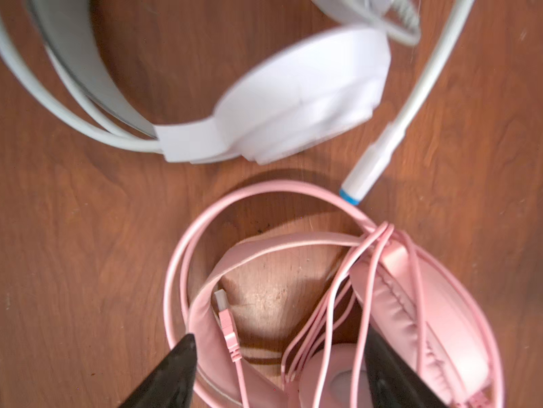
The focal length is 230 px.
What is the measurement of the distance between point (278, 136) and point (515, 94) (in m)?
0.247

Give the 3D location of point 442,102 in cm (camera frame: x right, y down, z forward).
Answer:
(14.9, -8.2, 19.4)

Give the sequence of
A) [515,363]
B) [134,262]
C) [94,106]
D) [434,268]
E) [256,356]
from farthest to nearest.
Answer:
[515,363] > [256,356] > [134,262] > [94,106] > [434,268]

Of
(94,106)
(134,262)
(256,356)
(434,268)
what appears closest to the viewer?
(434,268)

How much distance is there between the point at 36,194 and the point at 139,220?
0.073 metres

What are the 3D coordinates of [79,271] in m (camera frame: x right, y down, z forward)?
(-0.152, 0.051, 0.188)

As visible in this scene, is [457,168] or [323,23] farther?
[457,168]

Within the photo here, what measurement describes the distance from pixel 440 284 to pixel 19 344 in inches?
12.47

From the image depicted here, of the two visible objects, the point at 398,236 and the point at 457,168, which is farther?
the point at 457,168

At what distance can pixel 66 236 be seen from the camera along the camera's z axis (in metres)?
0.183

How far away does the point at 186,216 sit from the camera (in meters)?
0.189

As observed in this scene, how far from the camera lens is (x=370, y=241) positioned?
0.141 meters

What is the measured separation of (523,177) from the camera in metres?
0.211

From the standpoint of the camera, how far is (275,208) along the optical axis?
0.194m

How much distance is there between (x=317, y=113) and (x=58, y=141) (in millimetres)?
190

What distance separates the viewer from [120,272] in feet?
0.625

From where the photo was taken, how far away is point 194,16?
17.0cm

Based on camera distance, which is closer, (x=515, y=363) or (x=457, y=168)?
(x=457, y=168)

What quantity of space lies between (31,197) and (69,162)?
0.037 meters

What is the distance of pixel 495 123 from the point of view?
0.661 feet

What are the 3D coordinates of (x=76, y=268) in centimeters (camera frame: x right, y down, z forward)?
(-15.4, 4.8, 18.7)

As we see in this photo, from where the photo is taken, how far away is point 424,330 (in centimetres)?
11.7

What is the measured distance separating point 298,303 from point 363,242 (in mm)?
97
